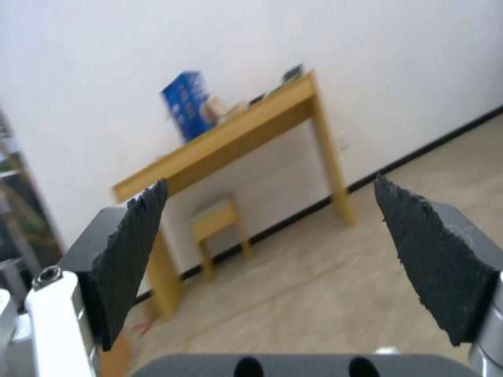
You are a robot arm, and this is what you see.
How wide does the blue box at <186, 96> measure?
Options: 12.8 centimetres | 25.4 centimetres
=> 25.4 centimetres
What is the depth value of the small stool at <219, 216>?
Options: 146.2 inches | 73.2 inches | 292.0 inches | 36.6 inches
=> 73.2 inches
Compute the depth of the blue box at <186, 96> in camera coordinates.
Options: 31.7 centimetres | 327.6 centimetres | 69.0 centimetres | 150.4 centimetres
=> 150.4 centimetres
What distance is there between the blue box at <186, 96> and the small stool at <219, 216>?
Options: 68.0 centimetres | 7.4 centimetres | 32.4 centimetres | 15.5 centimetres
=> 68.0 centimetres
